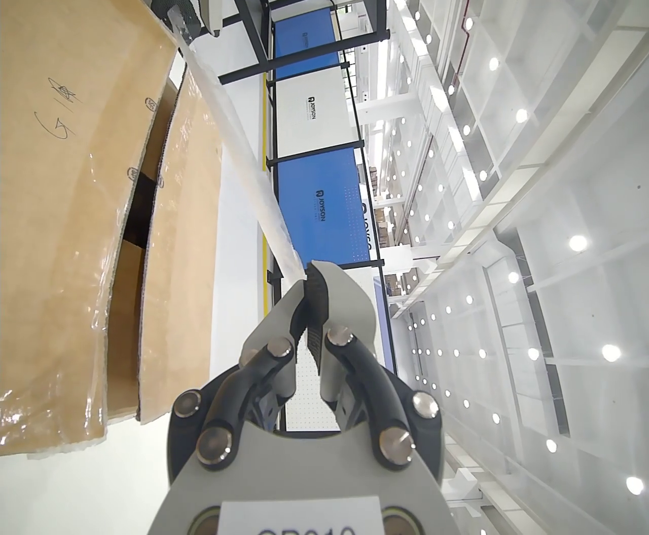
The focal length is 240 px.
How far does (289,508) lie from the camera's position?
50 mm

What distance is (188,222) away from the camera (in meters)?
0.226

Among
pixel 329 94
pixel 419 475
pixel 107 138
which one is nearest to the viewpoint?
pixel 419 475

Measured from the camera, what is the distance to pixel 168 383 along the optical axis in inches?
7.14

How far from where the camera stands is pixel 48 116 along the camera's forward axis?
12.0 cm

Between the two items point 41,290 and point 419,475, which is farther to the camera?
point 41,290

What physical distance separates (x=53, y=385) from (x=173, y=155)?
17.8 cm

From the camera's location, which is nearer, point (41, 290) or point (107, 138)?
point (41, 290)

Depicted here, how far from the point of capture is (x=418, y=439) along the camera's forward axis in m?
0.065

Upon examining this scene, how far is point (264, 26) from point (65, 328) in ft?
3.158

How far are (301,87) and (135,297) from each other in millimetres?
3002

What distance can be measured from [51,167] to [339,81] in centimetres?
291.2

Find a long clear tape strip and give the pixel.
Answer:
[238, 146]

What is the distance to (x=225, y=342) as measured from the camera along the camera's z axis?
1.647 m

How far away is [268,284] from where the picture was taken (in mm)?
2405

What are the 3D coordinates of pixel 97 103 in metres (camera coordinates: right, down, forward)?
(-0.134, -0.108, 0.144)

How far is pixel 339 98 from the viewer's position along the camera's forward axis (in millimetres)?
2320

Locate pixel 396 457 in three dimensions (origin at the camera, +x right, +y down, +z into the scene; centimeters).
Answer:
(2.0, 4.2, 5.5)

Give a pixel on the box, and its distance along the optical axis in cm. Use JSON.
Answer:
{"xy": [66, 202], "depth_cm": 12.5}
